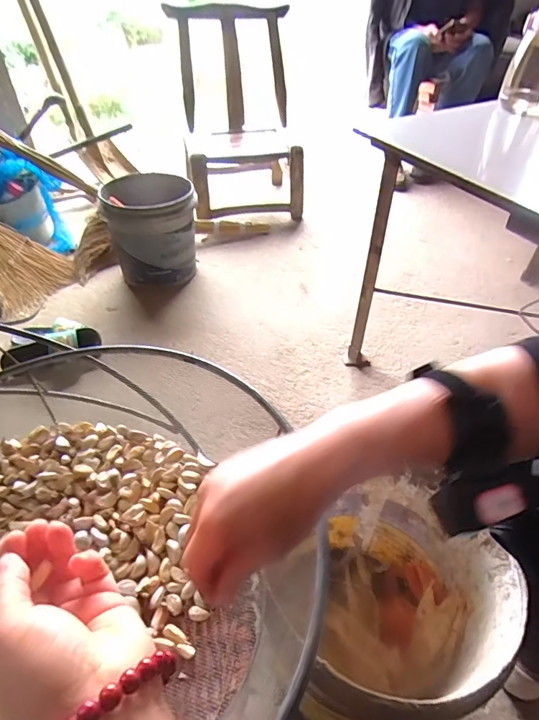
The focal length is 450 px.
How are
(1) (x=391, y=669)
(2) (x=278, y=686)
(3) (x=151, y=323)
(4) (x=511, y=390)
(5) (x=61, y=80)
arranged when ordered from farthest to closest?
(5) (x=61, y=80)
(3) (x=151, y=323)
(2) (x=278, y=686)
(1) (x=391, y=669)
(4) (x=511, y=390)

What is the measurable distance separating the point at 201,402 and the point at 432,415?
32.03 inches

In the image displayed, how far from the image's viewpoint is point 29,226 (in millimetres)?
1407

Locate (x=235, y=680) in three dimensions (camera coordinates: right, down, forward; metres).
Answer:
(-0.031, 0.288, 0.407)

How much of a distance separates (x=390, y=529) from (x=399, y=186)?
5.280 feet

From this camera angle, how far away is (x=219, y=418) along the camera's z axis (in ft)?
3.340

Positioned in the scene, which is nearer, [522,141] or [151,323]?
[522,141]

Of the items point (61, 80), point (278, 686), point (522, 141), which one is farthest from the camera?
point (61, 80)

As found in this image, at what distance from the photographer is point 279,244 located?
1612 mm

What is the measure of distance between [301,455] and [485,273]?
1463mm

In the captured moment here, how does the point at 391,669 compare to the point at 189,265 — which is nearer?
the point at 391,669

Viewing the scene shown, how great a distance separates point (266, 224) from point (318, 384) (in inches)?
30.89

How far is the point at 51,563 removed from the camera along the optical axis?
0.891 ft

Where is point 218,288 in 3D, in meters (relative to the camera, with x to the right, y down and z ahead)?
(-0.158, -0.220, 1.386)

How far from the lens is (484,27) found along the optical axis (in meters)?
1.962

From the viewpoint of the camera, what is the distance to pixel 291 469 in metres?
0.267

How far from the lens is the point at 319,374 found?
1135 mm

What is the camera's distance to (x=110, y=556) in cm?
44.8

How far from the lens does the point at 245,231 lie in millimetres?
1613

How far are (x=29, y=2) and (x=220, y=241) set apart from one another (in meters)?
0.897

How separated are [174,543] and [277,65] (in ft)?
5.478

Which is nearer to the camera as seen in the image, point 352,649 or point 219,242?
point 352,649

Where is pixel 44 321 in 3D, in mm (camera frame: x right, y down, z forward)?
(-621, -105, 1240)
